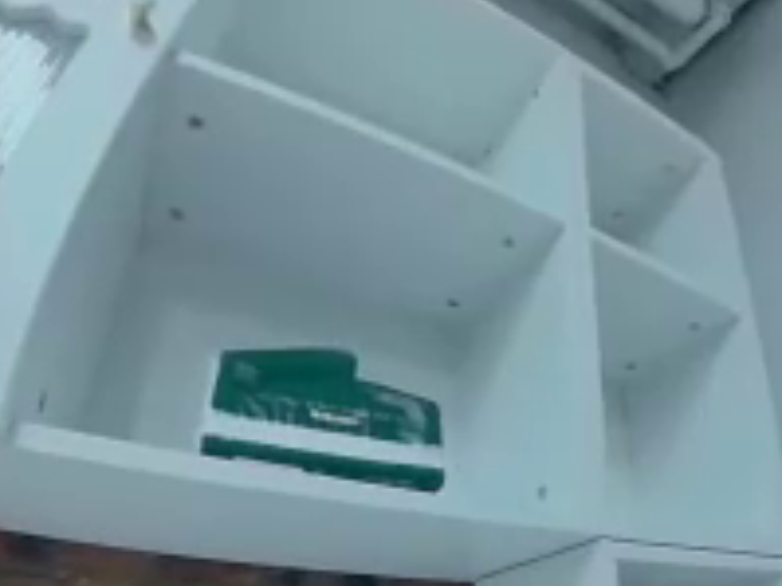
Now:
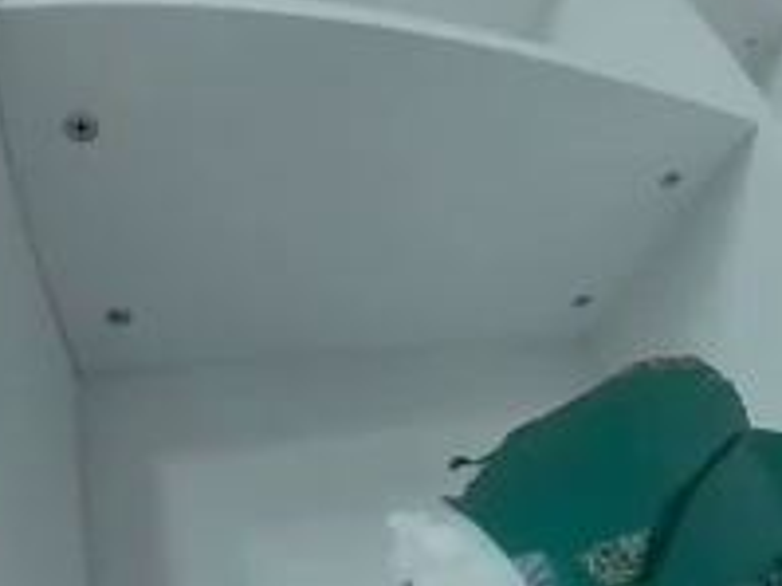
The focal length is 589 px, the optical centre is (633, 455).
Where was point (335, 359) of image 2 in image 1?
[287, 287]
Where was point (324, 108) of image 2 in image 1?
[313, 154]
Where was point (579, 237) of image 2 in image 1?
[449, 264]
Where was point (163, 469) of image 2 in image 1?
[165, 307]
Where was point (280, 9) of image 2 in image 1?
[303, 106]
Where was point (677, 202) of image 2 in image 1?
[515, 261]
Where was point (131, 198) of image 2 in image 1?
[208, 162]
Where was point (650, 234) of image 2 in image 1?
[497, 276]
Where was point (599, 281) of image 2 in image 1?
[463, 296]
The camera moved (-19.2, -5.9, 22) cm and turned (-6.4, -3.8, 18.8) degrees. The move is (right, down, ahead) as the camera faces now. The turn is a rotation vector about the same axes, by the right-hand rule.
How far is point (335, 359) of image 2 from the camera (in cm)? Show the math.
In image 1: (287, 287)
Lens distortion: too large to triangulate
Depth by eye ~ 38.6 cm
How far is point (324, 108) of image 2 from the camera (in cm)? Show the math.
In image 1: (313, 154)
Lens distortion: too large to triangulate
Depth by eye ~ 22.4 cm
